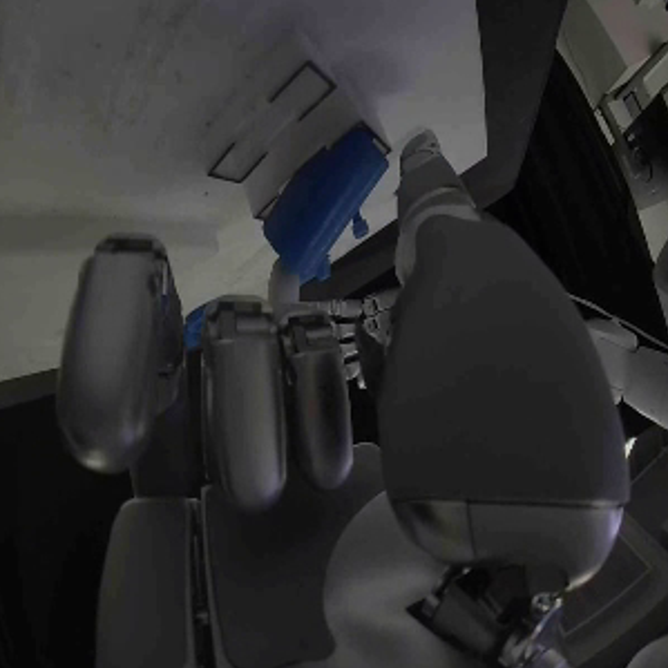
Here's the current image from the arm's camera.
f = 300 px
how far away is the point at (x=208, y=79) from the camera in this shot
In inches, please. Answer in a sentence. From the viewpoint of this photo, the point at (x=208, y=79) is 3.2 in away.
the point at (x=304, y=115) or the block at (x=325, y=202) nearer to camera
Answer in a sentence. Comparing the point at (x=304, y=115) with the block at (x=325, y=202), the nearer to the camera is the point at (x=304, y=115).
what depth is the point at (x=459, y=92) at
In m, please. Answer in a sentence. The point at (x=459, y=92) lies at roughly 0.152 m from the camera.
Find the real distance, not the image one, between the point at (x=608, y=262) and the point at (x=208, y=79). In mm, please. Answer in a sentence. Measured in 3D, the distance from the point at (x=608, y=262) to the point at (x=208, y=79) is 1426 mm.
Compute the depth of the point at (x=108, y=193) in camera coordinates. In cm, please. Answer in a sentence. In this image, the depth of the point at (x=108, y=193) is roughly 10.1 cm.
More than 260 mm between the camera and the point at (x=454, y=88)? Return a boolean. false
